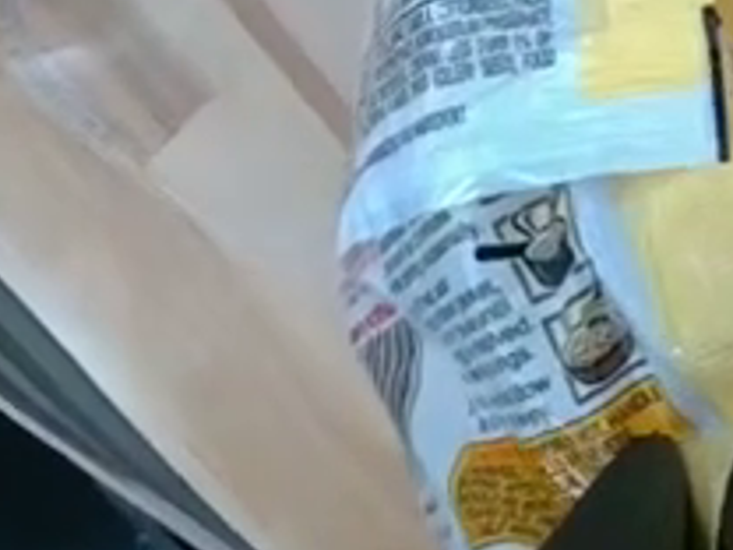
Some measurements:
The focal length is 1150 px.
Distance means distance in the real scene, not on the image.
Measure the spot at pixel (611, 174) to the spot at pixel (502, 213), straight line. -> 12 millimeters
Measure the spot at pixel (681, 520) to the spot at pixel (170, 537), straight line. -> 254 millimeters
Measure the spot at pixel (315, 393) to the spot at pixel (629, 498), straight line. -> 212 millimeters
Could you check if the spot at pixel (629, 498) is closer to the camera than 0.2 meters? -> yes
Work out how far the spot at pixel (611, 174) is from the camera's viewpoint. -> 105 millimeters
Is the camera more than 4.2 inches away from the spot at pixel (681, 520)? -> no
